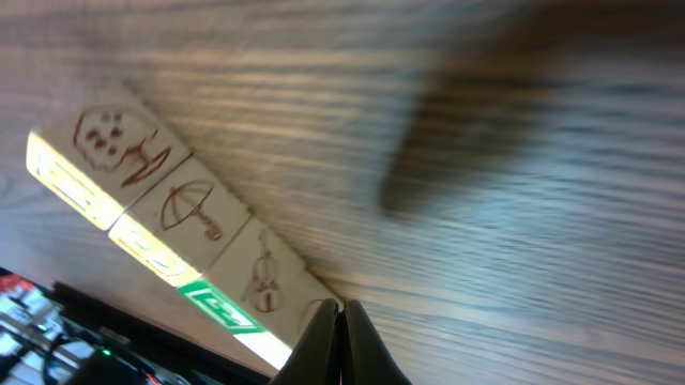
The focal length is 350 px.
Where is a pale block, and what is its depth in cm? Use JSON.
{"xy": [101, 155], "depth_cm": 10.0}
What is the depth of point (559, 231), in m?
0.079
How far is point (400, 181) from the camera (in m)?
0.089
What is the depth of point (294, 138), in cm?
9.5
